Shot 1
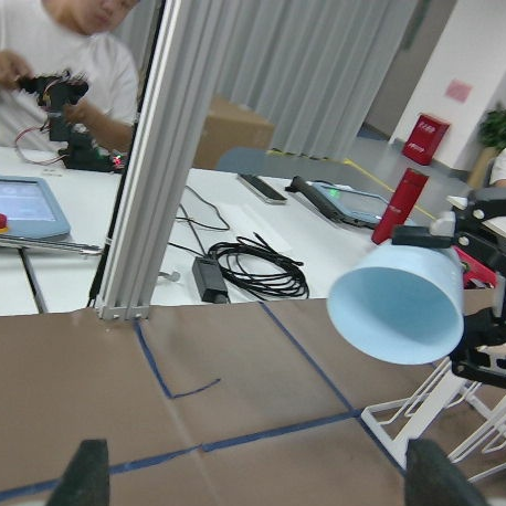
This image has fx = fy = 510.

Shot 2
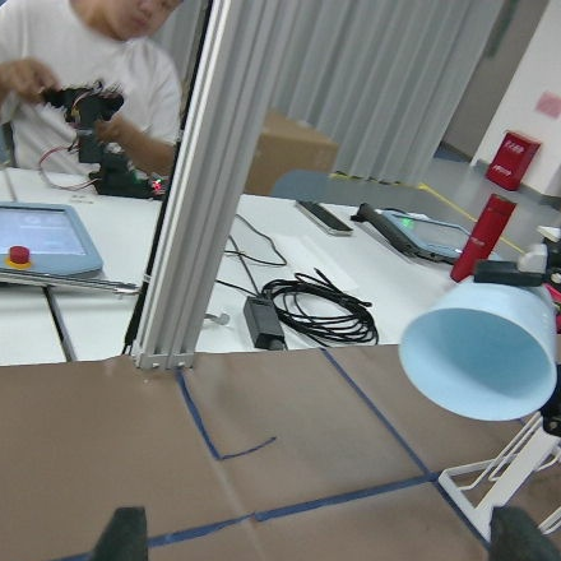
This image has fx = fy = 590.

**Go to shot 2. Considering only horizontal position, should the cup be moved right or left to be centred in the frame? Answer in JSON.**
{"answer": "left"}

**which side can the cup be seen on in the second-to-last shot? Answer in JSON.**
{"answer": "right"}

